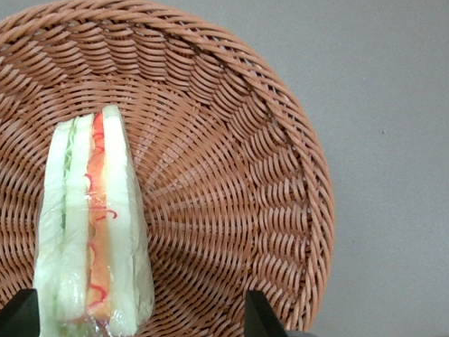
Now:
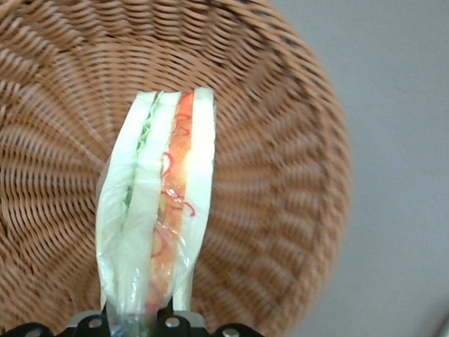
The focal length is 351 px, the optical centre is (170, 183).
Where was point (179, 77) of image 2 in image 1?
[164, 117]
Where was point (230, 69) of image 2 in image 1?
[216, 110]
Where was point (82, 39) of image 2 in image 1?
[67, 76]
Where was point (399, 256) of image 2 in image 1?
[380, 295]
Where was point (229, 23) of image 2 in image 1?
[214, 68]
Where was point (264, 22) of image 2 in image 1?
[249, 69]
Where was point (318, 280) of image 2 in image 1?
[301, 326]
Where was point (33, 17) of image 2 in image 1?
[17, 56]
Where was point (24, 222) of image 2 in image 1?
[2, 261]
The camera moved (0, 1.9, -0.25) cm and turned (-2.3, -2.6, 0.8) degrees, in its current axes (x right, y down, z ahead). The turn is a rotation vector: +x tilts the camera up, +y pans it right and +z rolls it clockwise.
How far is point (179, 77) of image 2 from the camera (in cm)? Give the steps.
Same point in image 1: (164, 117)
Lens distortion: small
With the camera's turn undone = (164, 117) rotated by (2.3, 2.6, -0.8) degrees = (179, 102)
Disparity in y = 102 - 77 = 25 px
Pixels from centre = 102 - 183 = -81 px
Depth = (focal length * move down - pixels from centre * move ahead) / disparity = (351 * 1.9 - (-81) * (-0.25)) / 25 = (666.9 - 20.25) / 25 = 646.65 / 25 = 25.9 cm
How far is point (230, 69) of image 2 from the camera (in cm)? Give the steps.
Same point in image 1: (216, 110)
Lens distortion: small
With the camera's turn undone = (216, 110) rotated by (2.3, 2.6, -0.8) degrees = (232, 94)
Disparity in y = 94 - 69 = 25 px
Pixels from centre = 94 - 183 = -89 px
Depth = (focal length * move down - pixels from centre * move ahead) / disparity = (351 * 1.9 - (-89) * (-0.25)) / 25 = (666.9 - 22.25) / 25 = 644.65 / 25 = 25.8 cm
